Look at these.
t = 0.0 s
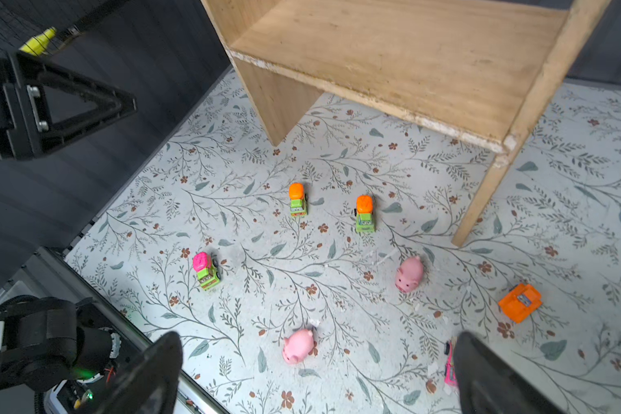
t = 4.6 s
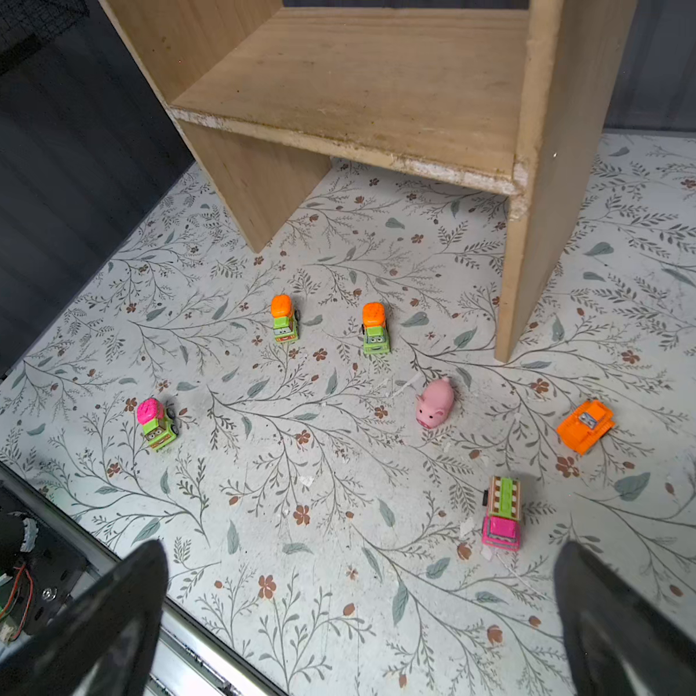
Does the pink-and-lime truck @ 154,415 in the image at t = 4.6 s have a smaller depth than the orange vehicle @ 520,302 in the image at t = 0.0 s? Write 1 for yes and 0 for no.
0
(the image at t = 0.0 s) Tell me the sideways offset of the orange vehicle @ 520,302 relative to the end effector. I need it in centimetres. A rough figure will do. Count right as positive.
25
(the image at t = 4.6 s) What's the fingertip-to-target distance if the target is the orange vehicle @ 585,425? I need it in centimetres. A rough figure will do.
31
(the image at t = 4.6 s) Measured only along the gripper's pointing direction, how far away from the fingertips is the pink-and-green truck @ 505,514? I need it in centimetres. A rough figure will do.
16
